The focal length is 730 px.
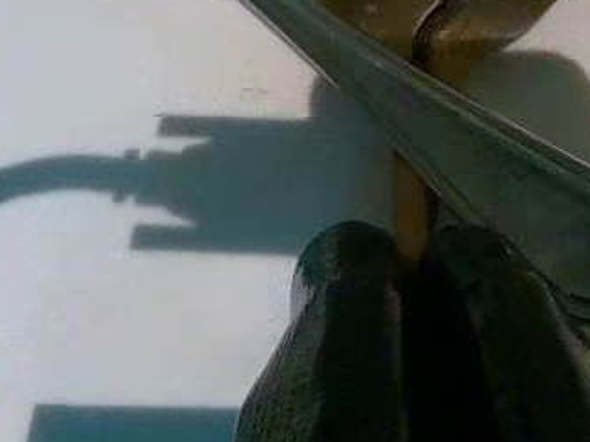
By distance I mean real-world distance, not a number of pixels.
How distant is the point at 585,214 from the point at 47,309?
81 millimetres

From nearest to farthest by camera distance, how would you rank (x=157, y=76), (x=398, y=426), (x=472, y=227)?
(x=398, y=426)
(x=472, y=227)
(x=157, y=76)

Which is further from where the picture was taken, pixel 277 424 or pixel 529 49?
pixel 529 49

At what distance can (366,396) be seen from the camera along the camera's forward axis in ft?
0.212

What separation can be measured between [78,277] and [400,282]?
0.049 metres

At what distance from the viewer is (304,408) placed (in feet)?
0.216

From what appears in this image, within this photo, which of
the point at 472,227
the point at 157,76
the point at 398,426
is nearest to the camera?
the point at 398,426

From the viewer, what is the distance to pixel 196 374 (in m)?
0.104

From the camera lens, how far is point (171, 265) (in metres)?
0.111

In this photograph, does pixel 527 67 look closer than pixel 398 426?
No

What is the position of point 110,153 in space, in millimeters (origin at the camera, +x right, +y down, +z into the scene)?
(-30, -11, 120)

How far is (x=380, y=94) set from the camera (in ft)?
0.381

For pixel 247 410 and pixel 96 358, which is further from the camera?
pixel 96 358

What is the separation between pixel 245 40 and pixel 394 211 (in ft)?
0.130

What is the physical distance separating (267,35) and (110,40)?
28 mm

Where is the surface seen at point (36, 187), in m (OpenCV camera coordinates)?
(-0.041, -0.005, 0.119)

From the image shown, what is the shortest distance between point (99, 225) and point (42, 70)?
0.033 meters

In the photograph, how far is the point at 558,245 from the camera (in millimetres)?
104

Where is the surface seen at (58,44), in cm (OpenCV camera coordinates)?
(-4.1, -3.1, 13.1)

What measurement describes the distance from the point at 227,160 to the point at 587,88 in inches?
2.29

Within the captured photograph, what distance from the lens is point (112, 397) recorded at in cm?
10.4

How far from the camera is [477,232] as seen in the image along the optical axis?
0.096 m

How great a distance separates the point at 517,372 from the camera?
6.6 centimetres
